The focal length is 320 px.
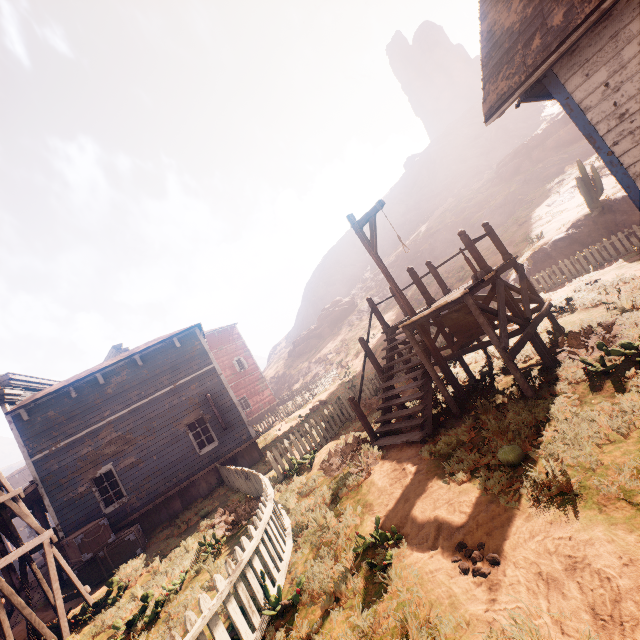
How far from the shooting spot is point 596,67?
16.2 feet

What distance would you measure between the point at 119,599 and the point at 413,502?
362 inches

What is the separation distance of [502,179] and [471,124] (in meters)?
28.9

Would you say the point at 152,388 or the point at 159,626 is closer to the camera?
the point at 159,626

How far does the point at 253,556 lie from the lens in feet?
15.5

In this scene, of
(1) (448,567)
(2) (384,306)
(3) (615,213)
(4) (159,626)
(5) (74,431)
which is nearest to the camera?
(1) (448,567)

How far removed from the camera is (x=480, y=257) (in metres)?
7.23

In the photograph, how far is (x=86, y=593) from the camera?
8523mm

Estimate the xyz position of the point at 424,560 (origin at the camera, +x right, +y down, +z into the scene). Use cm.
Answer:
(126, 289, 384)

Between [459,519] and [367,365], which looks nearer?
[459,519]

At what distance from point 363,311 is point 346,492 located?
4490 centimetres

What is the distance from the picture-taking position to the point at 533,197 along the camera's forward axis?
1220 inches

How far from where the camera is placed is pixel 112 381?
1428 cm

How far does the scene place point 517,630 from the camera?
8.18ft

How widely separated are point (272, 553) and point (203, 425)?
10.9 meters

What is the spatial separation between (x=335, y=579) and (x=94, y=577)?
442 inches

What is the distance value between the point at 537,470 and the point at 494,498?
0.67m

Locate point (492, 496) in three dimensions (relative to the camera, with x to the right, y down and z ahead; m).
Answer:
(2.28, 2.33, 4.23)

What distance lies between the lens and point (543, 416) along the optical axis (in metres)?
5.25

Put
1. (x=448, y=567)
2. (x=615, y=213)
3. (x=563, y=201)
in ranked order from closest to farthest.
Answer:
1. (x=448, y=567)
2. (x=615, y=213)
3. (x=563, y=201)

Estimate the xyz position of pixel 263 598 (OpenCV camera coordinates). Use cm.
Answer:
(-79, 390, 448)

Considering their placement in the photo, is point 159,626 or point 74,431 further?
point 74,431

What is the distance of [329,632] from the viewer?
363 centimetres
